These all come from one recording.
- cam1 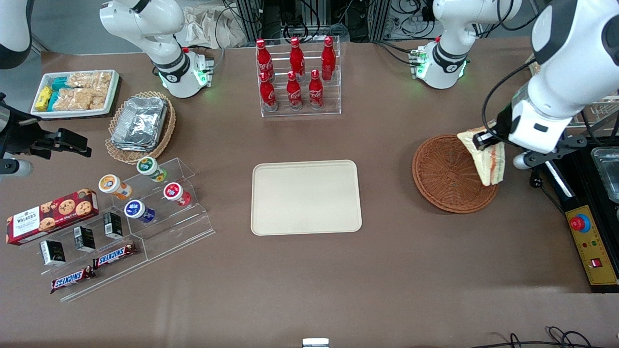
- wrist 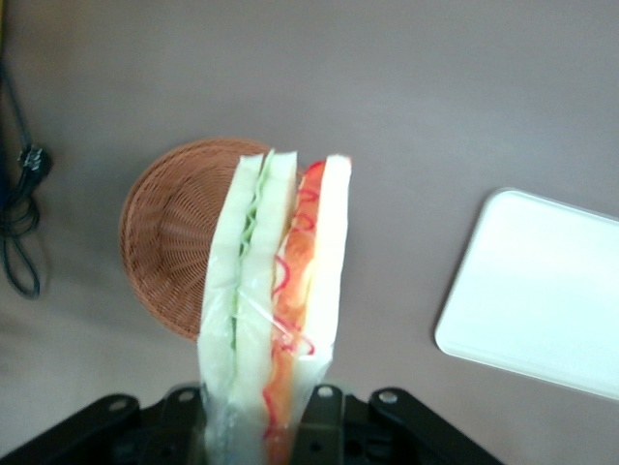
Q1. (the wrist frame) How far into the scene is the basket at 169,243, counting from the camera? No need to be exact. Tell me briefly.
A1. The camera is 22 inches from the basket at 169,243.

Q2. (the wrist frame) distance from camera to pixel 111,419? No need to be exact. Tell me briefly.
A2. Pixel 111,419 sits about 4 inches away.

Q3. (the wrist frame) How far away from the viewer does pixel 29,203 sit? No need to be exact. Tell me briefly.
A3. The camera is 21 inches from pixel 29,203.

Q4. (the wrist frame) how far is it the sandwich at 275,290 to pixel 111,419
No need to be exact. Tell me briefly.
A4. Estimated: 2 inches.

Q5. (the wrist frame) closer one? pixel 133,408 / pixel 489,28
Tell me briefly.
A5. Pixel 133,408 is nearer.

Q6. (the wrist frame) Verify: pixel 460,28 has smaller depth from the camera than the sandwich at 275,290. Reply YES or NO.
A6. NO

